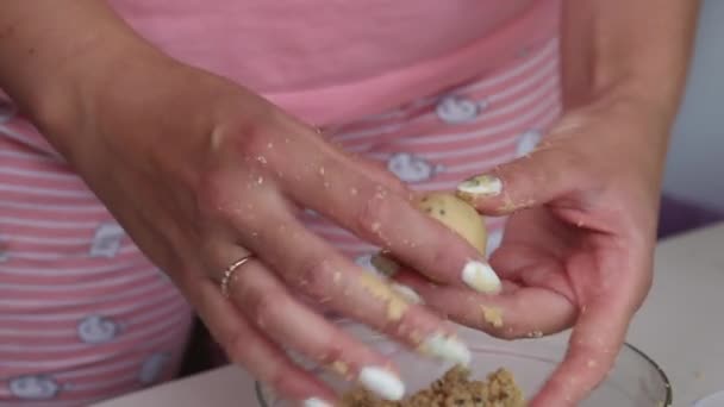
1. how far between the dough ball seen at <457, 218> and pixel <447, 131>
272mm.
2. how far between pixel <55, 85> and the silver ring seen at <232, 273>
129mm.
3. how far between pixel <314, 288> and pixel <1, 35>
208mm.
